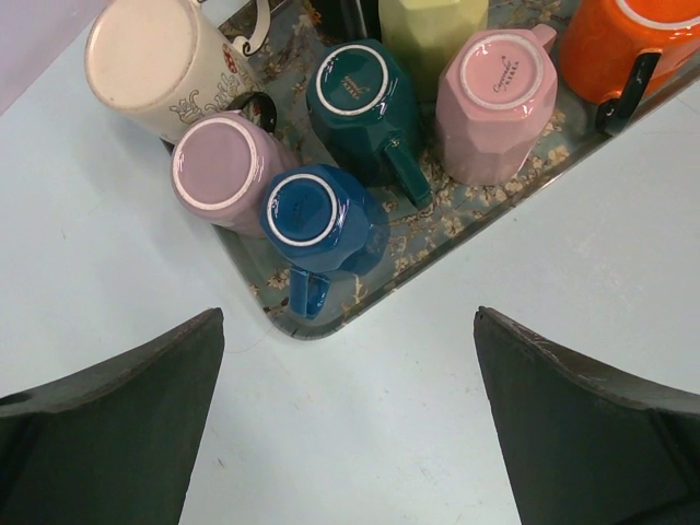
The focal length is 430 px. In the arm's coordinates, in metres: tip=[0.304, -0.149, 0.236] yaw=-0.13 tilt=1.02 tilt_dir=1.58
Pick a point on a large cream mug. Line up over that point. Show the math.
Large cream mug: at (161, 66)
Where the gripper would land: (412, 316)
Error right in the image ≈ -0.165 m
Error up in the image ≈ 0.182 m
Image right, in the arm's axes = (cos(yaw), sin(yaw)) = (cos(-0.13), sin(-0.13)) = (0.992, -0.130)
Image up, in the arm's axes = (-sin(yaw), cos(yaw)) = (0.130, 0.992)
Move = error right × image right + error up × image up = -0.165 × (0.992, -0.130) + 0.182 × (0.130, 0.992) = (-0.140, 0.202) m
New position = tip + move = (0.304, -0.149) + (-0.140, 0.202) = (0.164, 0.053) m
Length of the move = √((-0.140)² + 0.202²) = 0.246 m
Lined up before the move (within 0.02 m)? 0.246 ≥ 0.02, so no
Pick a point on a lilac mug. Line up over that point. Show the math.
Lilac mug: at (226, 159)
Where the gripper would land: (412, 316)
Error right in the image ≈ -0.125 m
Error up in the image ≈ 0.118 m
Image right, in the arm's axes = (cos(yaw), sin(yaw)) = (cos(-0.13), sin(-0.13)) = (0.992, -0.130)
Image up, in the arm's axes = (-sin(yaw), cos(yaw)) = (0.130, 0.992)
Move = error right × image right + error up × image up = -0.125 × (0.992, -0.130) + 0.118 × (0.130, 0.992) = (-0.109, 0.133) m
New position = tip + move = (0.304, -0.149) + (-0.109, 0.133) = (0.195, -0.016) m
Length of the move = √((-0.109)² + 0.133²) = 0.172 m
Lined up before the move (within 0.02 m)? 0.172 ≥ 0.02, so no
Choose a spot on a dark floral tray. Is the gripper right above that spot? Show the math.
Dark floral tray: at (463, 210)
Where the gripper would land: (412, 316)
Error right in the image ≈ 0.046 m
Error up in the image ≈ 0.089 m
Image right, in the arm's axes = (cos(yaw), sin(yaw)) = (cos(-0.13), sin(-0.13)) = (0.992, -0.130)
Image up, in the arm's axes = (-sin(yaw), cos(yaw)) = (0.130, 0.992)
Move = error right × image right + error up × image up = 0.046 × (0.992, -0.130) + 0.089 × (0.130, 0.992) = (0.057, 0.082) m
New position = tip + move = (0.304, -0.149) + (0.057, 0.082) = (0.361, -0.067) m
Length of the move = √(0.057² + 0.082²) = 0.100 m
Lined up (within 0.02 m)? 0.100 ≥ 0.02, so no
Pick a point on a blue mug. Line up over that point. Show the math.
Blue mug: at (322, 219)
Where the gripper would land: (412, 316)
Error right in the image ≈ -0.043 m
Error up in the image ≈ 0.061 m
Image right, in the arm's axes = (cos(yaw), sin(yaw)) = (cos(-0.13), sin(-0.13)) = (0.992, -0.130)
Image up, in the arm's axes = (-sin(yaw), cos(yaw)) = (0.130, 0.992)
Move = error right × image right + error up × image up = -0.043 × (0.992, -0.130) + 0.061 × (0.130, 0.992) = (-0.035, 0.066) m
New position = tip + move = (0.304, -0.149) + (-0.035, 0.066) = (0.269, -0.083) m
Length of the move = √((-0.035)² + 0.066²) = 0.075 m
Lined up before the move (within 0.02 m)? 0.075 ≥ 0.02, so no
